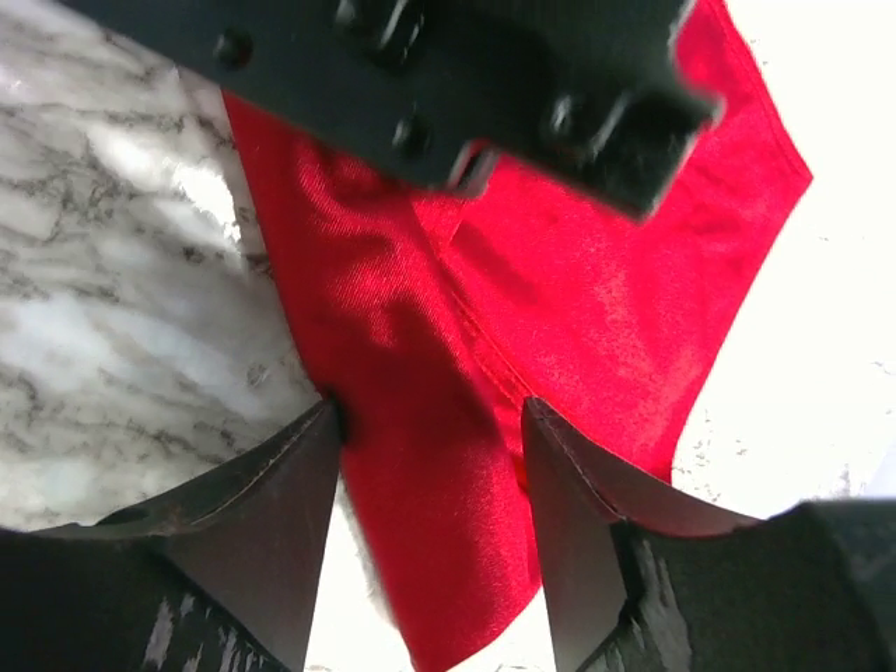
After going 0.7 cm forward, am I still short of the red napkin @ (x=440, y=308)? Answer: yep
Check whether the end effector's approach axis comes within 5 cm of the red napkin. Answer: yep
